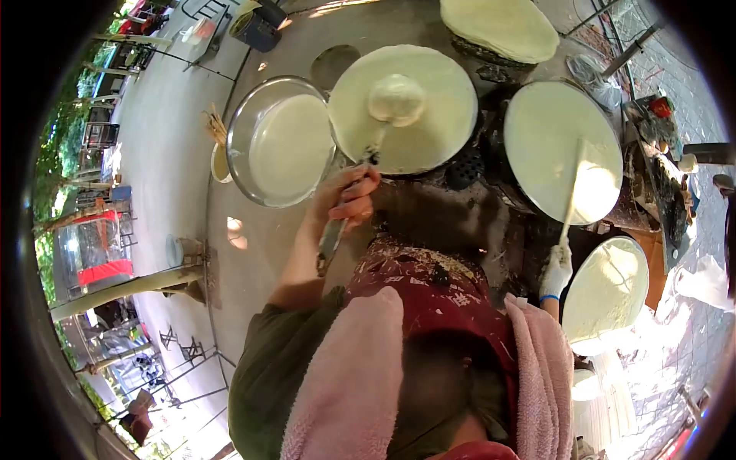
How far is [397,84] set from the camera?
1.044 feet

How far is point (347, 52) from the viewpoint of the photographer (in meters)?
0.854

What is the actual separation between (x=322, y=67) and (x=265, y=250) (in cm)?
133.0

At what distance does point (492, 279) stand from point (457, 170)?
858 mm

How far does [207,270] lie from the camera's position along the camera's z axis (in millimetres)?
1807

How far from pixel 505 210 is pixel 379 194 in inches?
28.62

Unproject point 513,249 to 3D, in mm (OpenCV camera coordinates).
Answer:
(742, 25, 1206)

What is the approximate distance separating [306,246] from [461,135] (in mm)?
432

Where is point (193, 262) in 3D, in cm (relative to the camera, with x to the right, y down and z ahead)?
(-185.6, 17.3, 174.0)

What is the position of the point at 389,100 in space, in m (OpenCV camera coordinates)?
(0.009, -0.231, 0.328)

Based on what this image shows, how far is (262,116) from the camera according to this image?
824mm

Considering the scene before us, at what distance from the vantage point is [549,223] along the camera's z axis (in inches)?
26.24

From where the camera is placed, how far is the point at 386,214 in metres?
1.331

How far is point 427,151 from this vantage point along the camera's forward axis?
1.724 feet

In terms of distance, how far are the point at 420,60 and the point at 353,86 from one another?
193 millimetres

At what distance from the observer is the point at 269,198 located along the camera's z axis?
0.839 meters

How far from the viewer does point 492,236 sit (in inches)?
48.54
